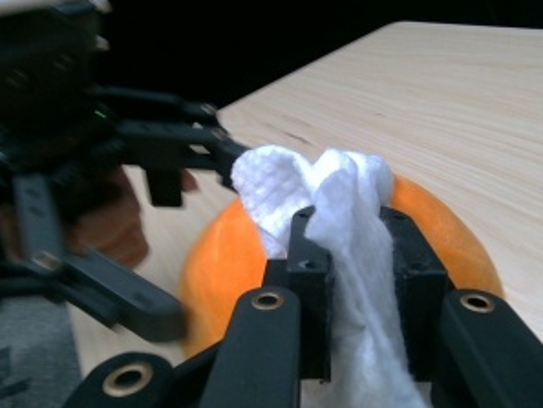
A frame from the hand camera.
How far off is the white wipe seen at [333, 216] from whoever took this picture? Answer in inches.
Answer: Approx. 3.3 inches
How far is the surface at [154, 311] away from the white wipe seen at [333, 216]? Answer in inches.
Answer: Approx. 2.7 inches
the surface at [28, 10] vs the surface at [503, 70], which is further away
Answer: The surface at [503, 70]
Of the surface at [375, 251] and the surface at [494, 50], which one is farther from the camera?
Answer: The surface at [494, 50]
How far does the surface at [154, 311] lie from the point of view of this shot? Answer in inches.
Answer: Approx. 4.8 inches
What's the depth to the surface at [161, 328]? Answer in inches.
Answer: Approx. 4.9 inches
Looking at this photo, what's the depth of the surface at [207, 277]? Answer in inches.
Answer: Approx. 4.5 inches
